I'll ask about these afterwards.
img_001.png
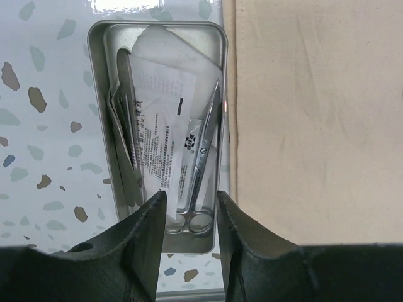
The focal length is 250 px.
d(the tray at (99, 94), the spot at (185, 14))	8.3 cm
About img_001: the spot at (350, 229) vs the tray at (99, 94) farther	the spot at (350, 229)
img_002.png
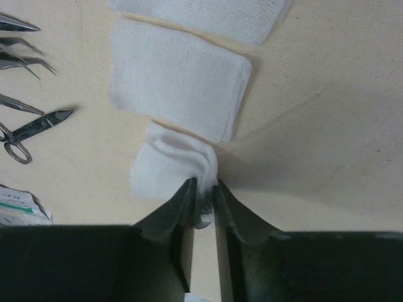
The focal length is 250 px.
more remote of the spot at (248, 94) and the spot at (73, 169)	the spot at (73, 169)
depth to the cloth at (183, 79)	12.0 cm
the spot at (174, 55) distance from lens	11.3 cm
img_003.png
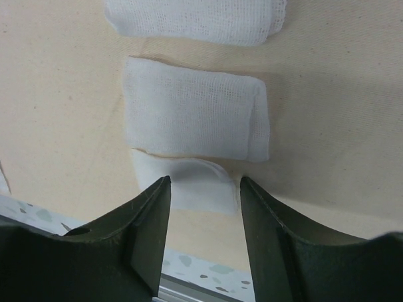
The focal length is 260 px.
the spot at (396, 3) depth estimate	7.6 cm
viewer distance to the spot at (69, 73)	13.9 cm
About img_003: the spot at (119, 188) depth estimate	19.6 cm
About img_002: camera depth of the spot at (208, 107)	12.5 cm
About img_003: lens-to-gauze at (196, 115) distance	12.9 cm
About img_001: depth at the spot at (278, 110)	19.8 cm
